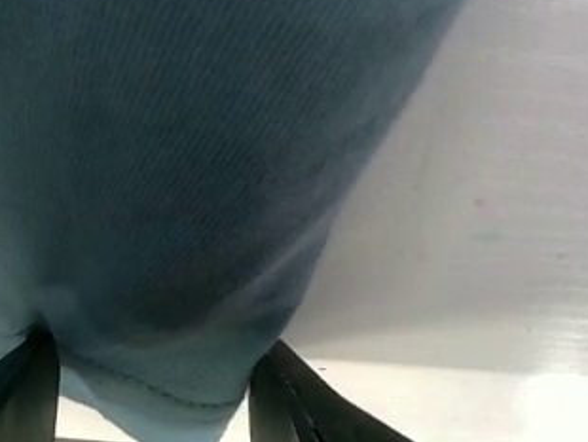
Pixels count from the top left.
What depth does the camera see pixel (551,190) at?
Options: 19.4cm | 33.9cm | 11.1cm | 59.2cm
11.1cm
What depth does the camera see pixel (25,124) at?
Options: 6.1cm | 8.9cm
8.9cm
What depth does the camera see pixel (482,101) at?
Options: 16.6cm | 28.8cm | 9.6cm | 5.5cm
9.6cm
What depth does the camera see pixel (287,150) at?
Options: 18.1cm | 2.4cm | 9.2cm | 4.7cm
9.2cm
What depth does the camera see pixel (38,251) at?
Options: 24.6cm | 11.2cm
11.2cm
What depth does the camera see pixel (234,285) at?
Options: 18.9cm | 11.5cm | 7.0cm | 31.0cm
11.5cm
